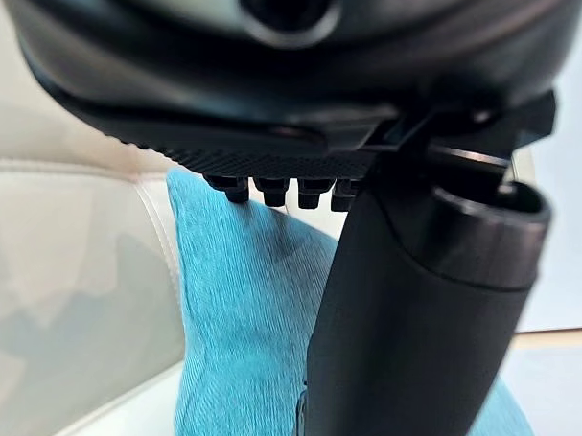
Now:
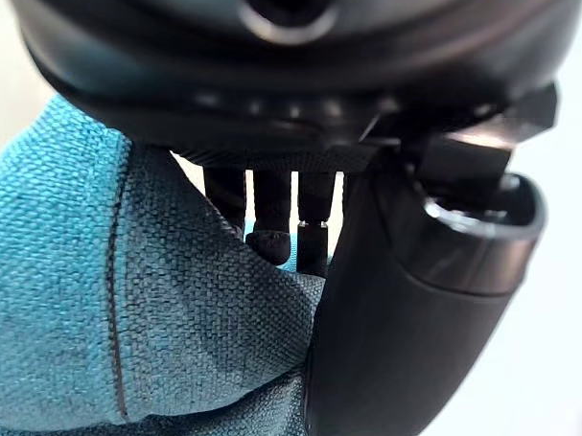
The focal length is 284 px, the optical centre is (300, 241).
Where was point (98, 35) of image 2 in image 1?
on the gripper
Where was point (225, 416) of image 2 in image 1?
out of view
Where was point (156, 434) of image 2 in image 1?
out of view
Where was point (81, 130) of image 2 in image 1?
out of view
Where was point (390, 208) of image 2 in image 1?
on the gripper
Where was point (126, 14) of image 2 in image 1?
on the gripper
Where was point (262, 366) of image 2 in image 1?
out of view
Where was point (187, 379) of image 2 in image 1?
out of view
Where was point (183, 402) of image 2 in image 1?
out of view
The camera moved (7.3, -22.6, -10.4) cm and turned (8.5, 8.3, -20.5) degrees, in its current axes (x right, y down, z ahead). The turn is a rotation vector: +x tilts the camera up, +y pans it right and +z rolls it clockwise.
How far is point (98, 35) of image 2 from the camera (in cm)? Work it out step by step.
Same point in image 1: it moves with the camera, so can't triangulate
Depth ≈ 3.8 cm
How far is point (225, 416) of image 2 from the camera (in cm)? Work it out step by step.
Same point in image 1: out of view, so can't triangulate
Depth ≈ 8.2 cm
